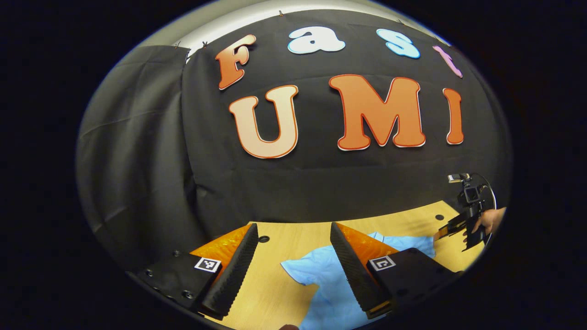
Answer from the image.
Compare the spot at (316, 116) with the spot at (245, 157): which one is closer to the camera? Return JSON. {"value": "spot at (316, 116)"}
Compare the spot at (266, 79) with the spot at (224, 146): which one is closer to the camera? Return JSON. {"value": "spot at (266, 79)"}
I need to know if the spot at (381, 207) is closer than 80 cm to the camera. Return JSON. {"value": true}
